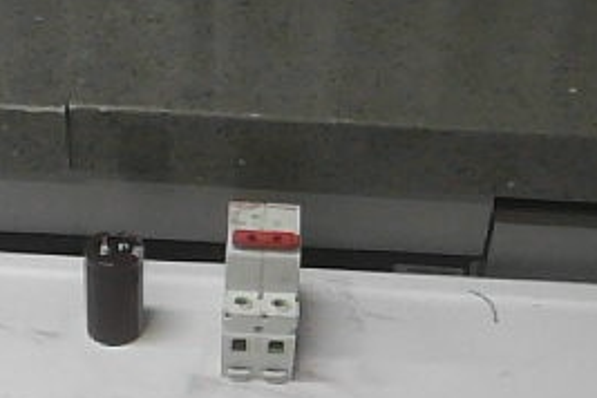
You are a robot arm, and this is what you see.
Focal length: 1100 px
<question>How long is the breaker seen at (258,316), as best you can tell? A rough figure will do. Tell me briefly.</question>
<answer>Along its longest axis, the breaker seen at (258,316) measures 3 inches.</answer>
